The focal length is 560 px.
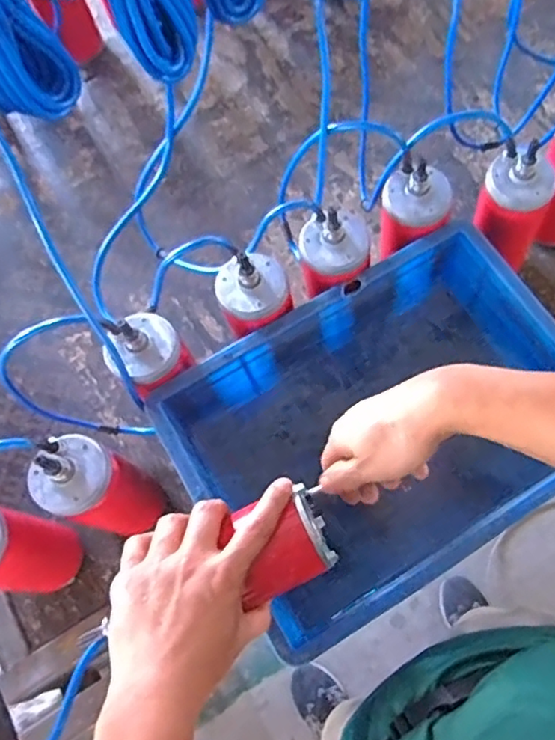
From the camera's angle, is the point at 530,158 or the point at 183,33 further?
the point at 530,158

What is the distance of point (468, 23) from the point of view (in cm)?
89.5

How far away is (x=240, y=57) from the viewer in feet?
3.080

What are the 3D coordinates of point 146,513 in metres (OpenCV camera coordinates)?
(-0.144, 0.163, 0.645)

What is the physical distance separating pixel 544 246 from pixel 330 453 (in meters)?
0.481

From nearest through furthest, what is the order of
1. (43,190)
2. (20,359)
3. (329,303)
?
(329,303) < (20,359) < (43,190)

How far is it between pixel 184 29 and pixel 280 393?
34.6 centimetres

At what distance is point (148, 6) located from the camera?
43.5cm

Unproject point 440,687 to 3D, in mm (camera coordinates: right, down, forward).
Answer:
(128, 250, 417)

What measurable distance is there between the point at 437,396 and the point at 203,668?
24.5 cm

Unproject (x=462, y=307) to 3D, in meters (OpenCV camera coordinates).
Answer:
(0.230, -0.076, 0.680)

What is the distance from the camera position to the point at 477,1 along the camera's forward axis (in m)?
0.908

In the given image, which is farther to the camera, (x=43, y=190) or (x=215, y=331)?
(x=43, y=190)

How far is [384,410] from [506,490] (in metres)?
0.238

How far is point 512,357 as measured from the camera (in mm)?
637

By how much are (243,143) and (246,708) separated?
1.173 metres

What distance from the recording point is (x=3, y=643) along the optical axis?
2.136ft

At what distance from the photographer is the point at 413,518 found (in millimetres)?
592

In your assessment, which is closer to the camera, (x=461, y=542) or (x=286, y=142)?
(x=461, y=542)

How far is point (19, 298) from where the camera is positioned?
32.28 inches

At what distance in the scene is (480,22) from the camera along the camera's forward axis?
897 mm

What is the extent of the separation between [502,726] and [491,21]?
3.277 ft

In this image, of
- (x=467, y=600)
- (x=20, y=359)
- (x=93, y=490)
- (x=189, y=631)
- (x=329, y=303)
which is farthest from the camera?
(x=467, y=600)
